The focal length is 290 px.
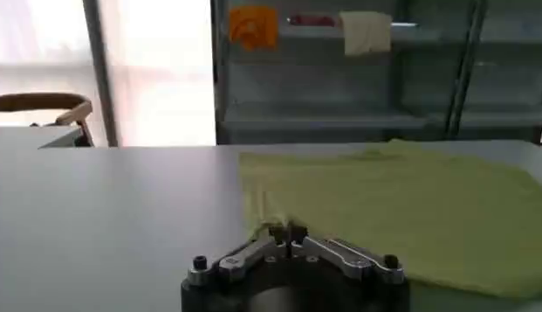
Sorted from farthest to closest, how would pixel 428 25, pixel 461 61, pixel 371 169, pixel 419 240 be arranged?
1. pixel 428 25
2. pixel 461 61
3. pixel 371 169
4. pixel 419 240

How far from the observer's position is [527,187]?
1.561ft

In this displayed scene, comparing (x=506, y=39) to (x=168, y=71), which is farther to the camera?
(x=168, y=71)

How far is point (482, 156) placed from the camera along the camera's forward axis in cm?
63.2

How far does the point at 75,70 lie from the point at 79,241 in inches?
67.64

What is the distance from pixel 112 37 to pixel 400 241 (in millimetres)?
1799

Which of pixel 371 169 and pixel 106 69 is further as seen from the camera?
pixel 106 69

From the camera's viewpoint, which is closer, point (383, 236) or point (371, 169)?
point (383, 236)

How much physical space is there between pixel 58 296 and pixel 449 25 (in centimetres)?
145.2

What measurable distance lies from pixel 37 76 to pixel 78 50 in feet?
0.948

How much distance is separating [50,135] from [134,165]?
345 mm

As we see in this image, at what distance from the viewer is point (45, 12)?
154.7 cm

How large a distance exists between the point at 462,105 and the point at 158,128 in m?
1.588

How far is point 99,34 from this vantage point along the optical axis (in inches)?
62.19

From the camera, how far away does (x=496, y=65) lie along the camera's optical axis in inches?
63.85

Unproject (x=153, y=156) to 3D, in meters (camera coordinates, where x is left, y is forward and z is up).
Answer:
(0.240, 0.583, -0.002)

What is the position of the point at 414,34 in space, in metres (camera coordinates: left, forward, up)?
(-0.590, 1.191, 0.500)

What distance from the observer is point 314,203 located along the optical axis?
416mm

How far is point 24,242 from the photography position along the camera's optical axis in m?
0.318

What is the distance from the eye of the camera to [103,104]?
1.684 m

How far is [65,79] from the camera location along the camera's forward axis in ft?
5.447

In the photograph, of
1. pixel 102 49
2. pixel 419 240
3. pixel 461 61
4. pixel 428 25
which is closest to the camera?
pixel 419 240

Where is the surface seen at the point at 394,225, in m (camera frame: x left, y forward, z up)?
(-0.157, 0.366, -0.088)
